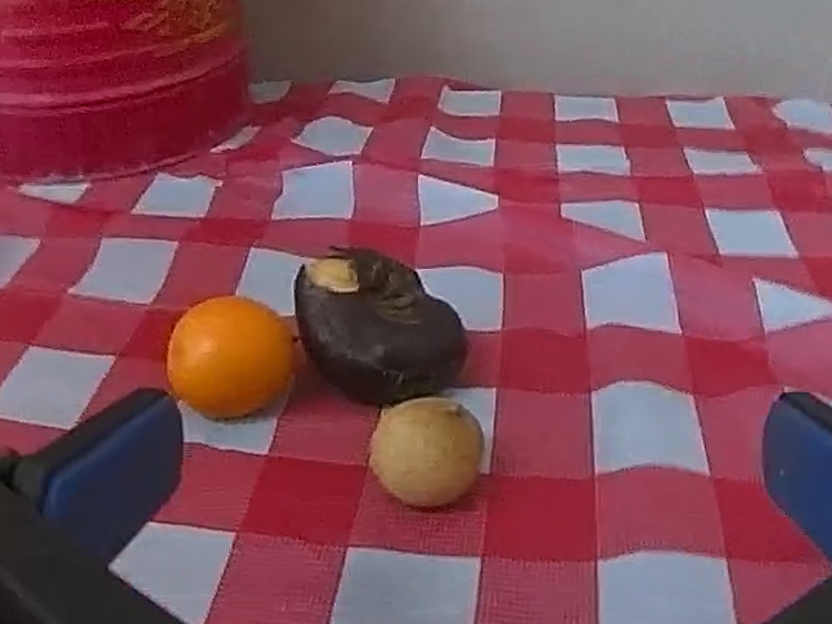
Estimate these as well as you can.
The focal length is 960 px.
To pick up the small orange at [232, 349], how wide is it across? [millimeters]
32 mm or so.

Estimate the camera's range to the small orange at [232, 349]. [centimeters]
Looks like 22.7 cm.

